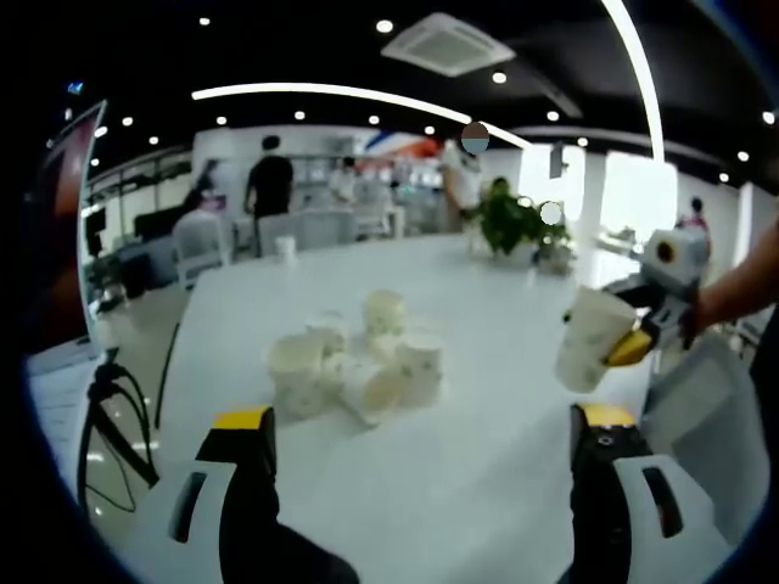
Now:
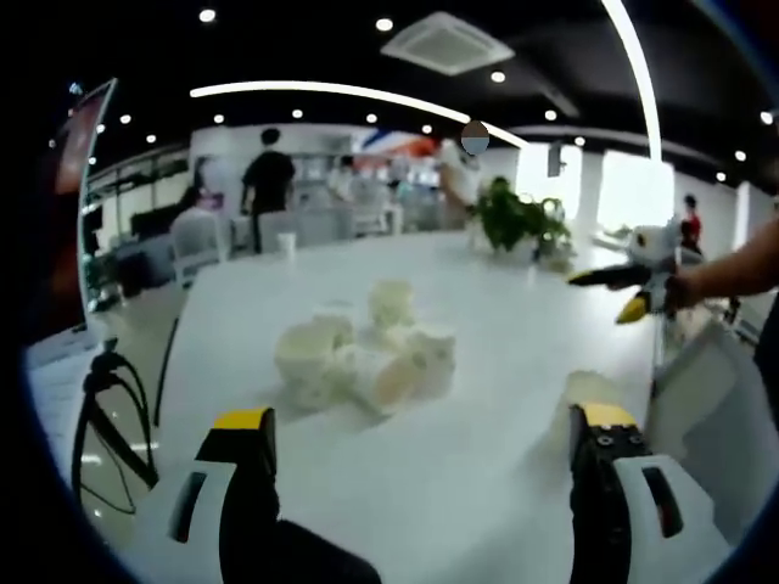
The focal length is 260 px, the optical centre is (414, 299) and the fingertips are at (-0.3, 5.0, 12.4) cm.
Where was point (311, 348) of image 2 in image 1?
[298, 359]
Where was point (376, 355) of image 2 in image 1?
[364, 366]
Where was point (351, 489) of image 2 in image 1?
[337, 494]
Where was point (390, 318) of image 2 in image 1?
[380, 327]
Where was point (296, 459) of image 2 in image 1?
[289, 464]
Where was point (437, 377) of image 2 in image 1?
[423, 387]
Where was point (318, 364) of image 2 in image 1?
[305, 375]
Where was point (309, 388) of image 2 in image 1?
[298, 397]
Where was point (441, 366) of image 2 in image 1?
[426, 377]
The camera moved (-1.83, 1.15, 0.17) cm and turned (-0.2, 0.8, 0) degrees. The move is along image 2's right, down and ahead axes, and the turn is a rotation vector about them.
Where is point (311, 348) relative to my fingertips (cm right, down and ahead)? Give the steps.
In image 1: (298, 359)
Lens distortion: too large to triangulate
Depth ≈ 24.9 cm
Right of the camera ≈ -10.6 cm
Down from the camera ≈ 5.1 cm
From the fingertips = (right, down, depth) - fingertips = (-10.6, 5.1, 24.9) - (-0.3, 5.0, 12.4) = (-10.3, 0.1, 12.5) cm
Would the fingertips close on that exact spot? no
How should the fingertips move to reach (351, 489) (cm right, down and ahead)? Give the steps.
In image 1: (337, 494)
Lens distortion: too large to triangulate
Depth ≈ 18.1 cm
Right of the camera ≈ -5.7 cm
Down from the camera ≈ 17.0 cm
From the fingertips = (right, down, depth) - fingertips = (-5.7, 17.0, 18.1) - (-0.3, 5.0, 12.4) = (-5.4, 12.0, 5.7) cm
Would the fingertips close on that exact spot? no
